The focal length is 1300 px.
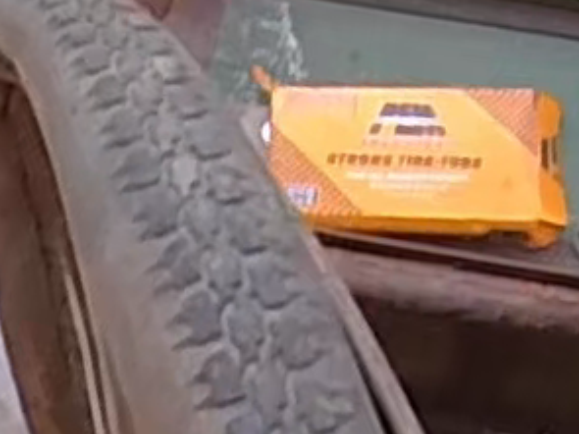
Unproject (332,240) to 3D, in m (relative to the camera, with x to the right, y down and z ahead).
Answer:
(0.022, 0.012, 0.650)

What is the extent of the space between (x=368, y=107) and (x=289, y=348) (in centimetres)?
38.6

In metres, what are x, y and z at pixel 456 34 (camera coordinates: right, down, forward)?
(0.092, -0.101, 0.715)

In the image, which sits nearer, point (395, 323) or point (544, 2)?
point (544, 2)

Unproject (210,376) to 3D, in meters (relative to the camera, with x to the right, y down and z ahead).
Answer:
(-0.017, 0.035, 0.286)

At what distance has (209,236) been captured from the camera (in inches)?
12.04

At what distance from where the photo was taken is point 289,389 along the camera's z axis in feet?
0.928

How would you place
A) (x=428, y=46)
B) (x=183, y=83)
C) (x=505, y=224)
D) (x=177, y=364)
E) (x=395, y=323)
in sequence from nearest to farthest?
(x=177, y=364), (x=183, y=83), (x=505, y=224), (x=428, y=46), (x=395, y=323)

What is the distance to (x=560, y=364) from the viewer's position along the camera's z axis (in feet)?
2.760

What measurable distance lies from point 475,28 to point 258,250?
0.441 m

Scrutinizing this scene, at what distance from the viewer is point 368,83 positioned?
26.99 inches

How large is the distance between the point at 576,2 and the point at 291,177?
0.201 meters

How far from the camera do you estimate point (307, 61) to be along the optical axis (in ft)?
2.305

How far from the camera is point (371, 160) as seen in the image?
652 mm

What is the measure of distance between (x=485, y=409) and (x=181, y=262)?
577 mm

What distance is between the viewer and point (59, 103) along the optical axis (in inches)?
13.85

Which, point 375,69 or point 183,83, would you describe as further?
point 375,69

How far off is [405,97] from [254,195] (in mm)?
360

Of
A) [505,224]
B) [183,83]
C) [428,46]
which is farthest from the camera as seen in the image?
[428,46]

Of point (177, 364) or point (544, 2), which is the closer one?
point (177, 364)

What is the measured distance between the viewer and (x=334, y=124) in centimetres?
65.9

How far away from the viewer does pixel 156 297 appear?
0.991ft
